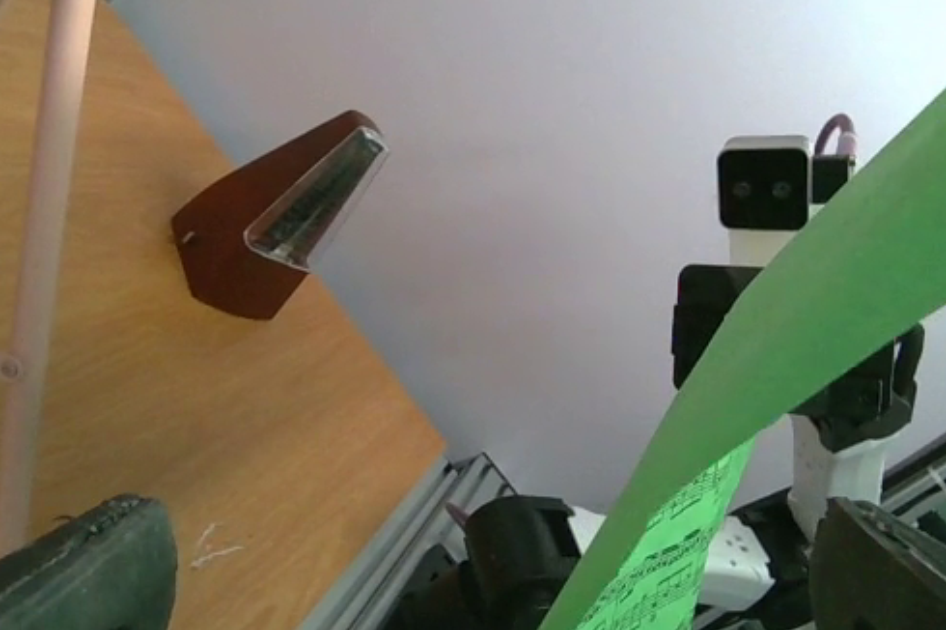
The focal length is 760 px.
the tripod leg at 74,4 ahead of fingertips along the gripper's axis: 194 mm
the tripod leg at 74,4 L-R distance from jaws: Left by 143 mm
Wrist image vertical direction from the tool axis for the tripod leg at 74,4: Up
